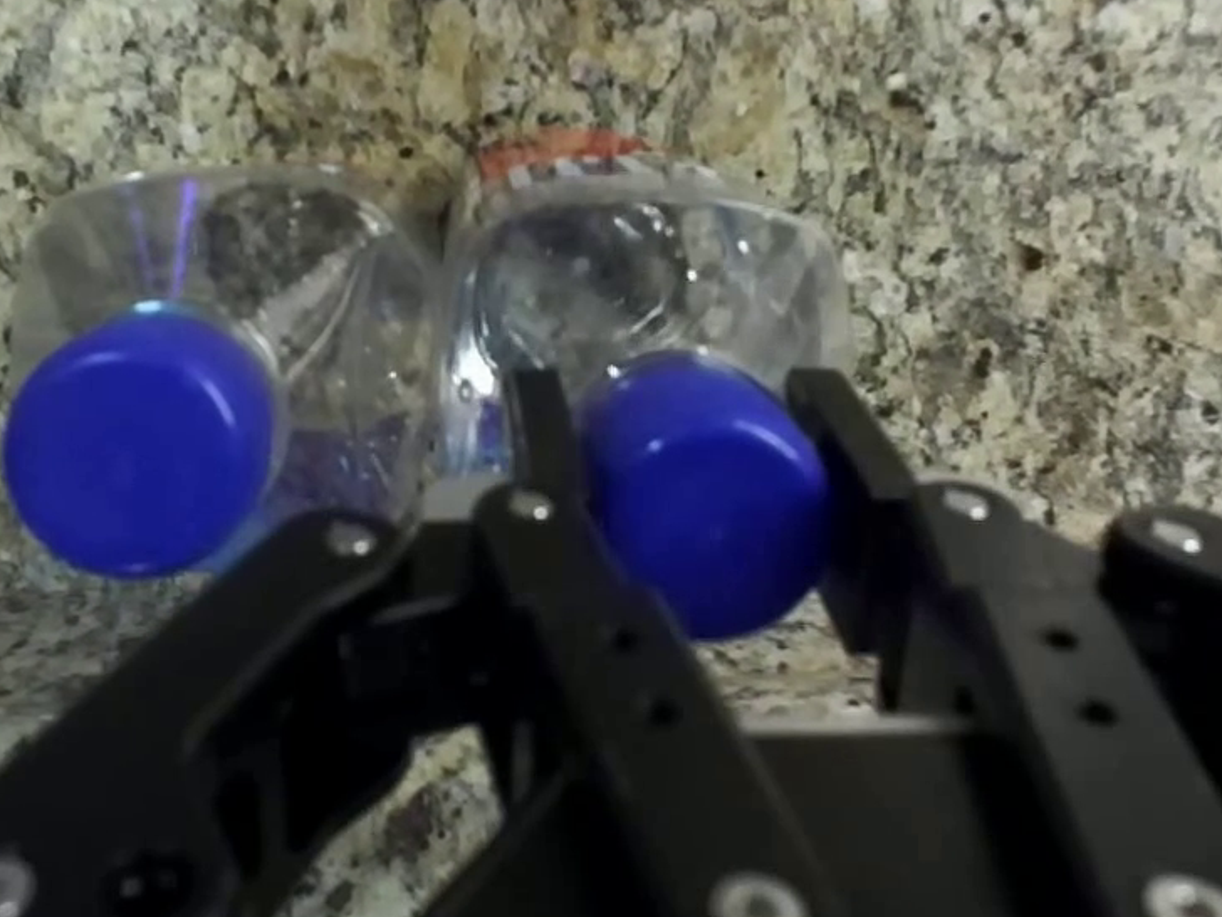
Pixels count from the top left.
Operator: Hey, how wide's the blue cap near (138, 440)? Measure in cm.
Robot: 3 cm.
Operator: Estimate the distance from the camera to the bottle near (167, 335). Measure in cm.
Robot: 15 cm.
